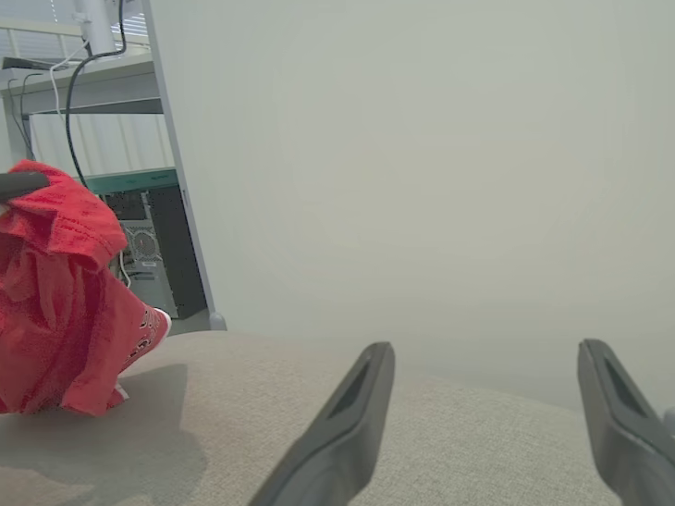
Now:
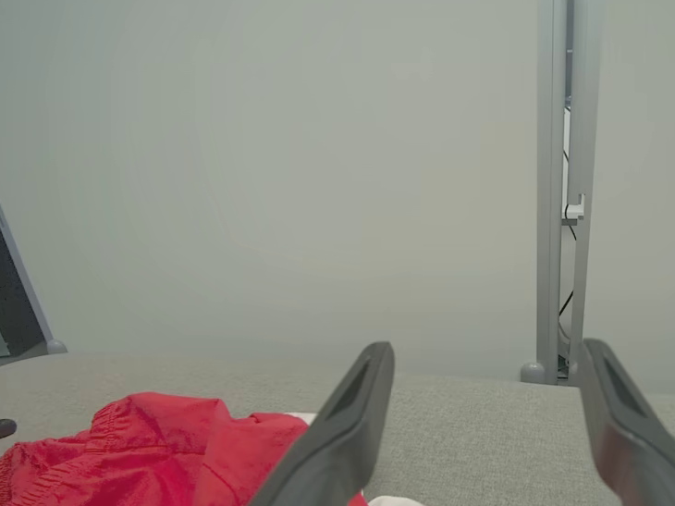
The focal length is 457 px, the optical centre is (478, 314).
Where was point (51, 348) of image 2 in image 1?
[213, 320]
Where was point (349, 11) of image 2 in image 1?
[531, 12]
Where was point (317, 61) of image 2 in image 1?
[490, 64]
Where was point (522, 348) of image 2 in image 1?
[672, 390]
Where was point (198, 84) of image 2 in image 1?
[371, 85]
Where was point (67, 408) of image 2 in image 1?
[226, 392]
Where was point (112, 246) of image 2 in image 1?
[275, 234]
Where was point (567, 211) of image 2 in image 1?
out of view
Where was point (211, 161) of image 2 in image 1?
[373, 161]
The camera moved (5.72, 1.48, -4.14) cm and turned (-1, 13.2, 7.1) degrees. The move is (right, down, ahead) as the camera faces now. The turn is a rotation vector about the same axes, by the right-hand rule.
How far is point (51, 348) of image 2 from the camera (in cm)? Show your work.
Match in image 1: (213, 320)
Lens distortion: too large to triangulate
Depth ≈ 90.1 cm
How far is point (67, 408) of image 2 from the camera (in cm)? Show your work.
Match in image 1: (226, 392)
Lens distortion: too large to triangulate
Depth ≈ 40.3 cm
